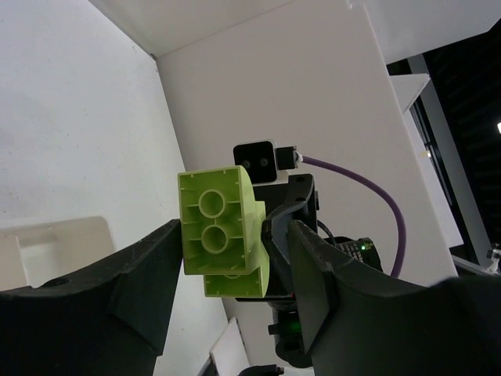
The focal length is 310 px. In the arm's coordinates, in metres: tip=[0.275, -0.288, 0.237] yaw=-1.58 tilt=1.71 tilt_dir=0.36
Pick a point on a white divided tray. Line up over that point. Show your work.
White divided tray: at (41, 252)
Spot straight below the gripper: (240, 225)
Gap right in the image ~ 0.029 m (measured parallel to the ground, though from here the point appears left of the landing spot)
Gap up in the image ~ 0.113 m (measured parallel to the ground, though from here the point appears below the landing spot)
Image right, in the arm's axes = (cos(yaw), sin(yaw)) = (cos(-1.58), sin(-1.58)) = (-0.009, -1.000)
Image up, in the arm's axes = (-sin(yaw), cos(yaw)) = (1.000, -0.009)
Move = gap right * image right + gap up * image up = 0.029 * (-0.009, -1.000) + 0.113 * (1.000, -0.009) = (0.113, -0.030) m
New position = tip + move = (0.275, -0.288) + (0.113, -0.030) = (0.388, -0.318) m
Length of the move = sqrt(0.113**2 + (-0.030)**2) = 0.117 m
Lined up already (within 0.02 m)? 0.117 >= 0.02, so no
